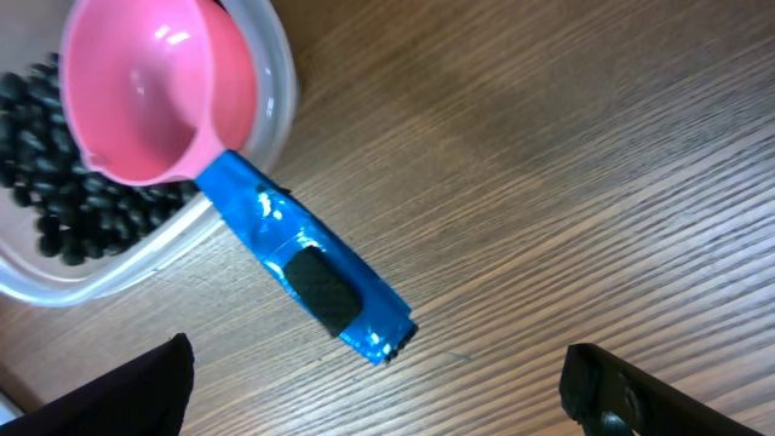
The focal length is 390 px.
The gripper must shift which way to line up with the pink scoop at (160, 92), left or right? The pink scoop at (160, 92)? left.
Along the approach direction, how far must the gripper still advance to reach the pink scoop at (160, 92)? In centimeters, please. About 10.1cm, forward only.
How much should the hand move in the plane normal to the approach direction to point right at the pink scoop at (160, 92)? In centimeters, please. The gripper should go 9.6cm to the left and 5.0cm up.
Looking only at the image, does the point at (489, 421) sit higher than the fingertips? No.
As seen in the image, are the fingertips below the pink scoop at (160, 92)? Yes.
